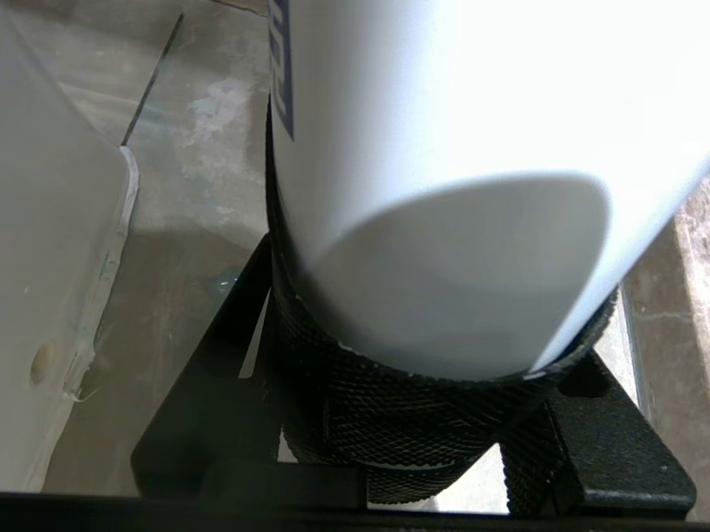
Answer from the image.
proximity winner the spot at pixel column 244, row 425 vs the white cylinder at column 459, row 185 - The white cylinder at column 459, row 185
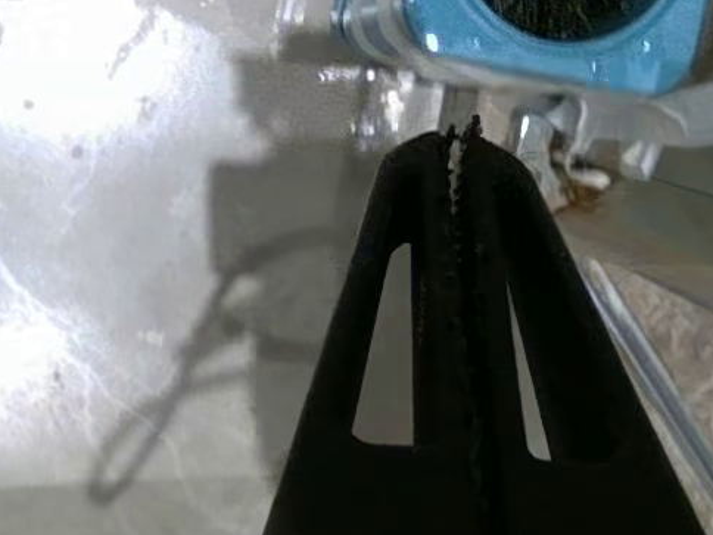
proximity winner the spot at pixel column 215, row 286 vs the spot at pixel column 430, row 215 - The spot at pixel column 430, row 215
